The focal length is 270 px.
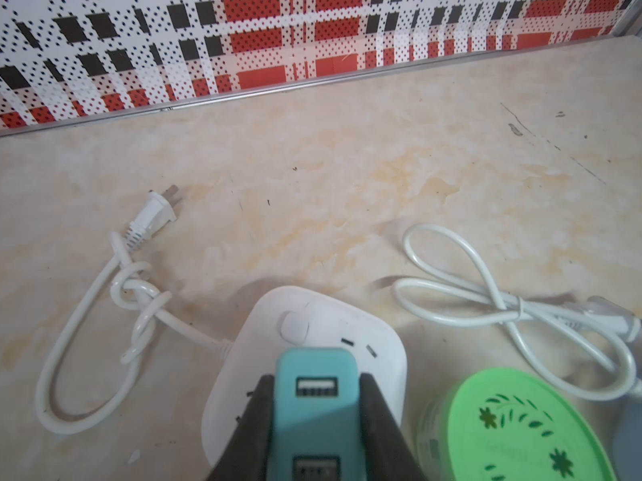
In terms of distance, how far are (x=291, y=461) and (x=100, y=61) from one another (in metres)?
0.43

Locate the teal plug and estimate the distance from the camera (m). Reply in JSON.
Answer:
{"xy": [315, 421], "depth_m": 0.076}

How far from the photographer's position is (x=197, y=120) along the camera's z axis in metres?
0.31

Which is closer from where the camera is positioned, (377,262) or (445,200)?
(377,262)

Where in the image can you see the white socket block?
[342, 321]

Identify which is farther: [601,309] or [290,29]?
[290,29]

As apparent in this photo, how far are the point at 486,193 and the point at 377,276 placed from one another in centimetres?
14.5

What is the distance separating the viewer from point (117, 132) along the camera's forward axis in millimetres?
294

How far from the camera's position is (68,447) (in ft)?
0.50

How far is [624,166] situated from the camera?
0.961ft

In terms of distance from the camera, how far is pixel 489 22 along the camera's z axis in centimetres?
44.2

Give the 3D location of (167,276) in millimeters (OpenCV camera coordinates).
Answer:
(-118, 26, 207)

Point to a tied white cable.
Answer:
(509, 308)

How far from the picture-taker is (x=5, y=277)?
0.665 feet

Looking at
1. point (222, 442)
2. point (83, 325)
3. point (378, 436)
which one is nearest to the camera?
point (378, 436)

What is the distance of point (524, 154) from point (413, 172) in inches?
5.13

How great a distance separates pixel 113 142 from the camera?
0.937ft

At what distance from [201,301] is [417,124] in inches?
11.40

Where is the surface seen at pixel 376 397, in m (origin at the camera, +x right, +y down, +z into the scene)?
(0.017, 0.044, 0.081)

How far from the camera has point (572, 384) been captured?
0.18 m
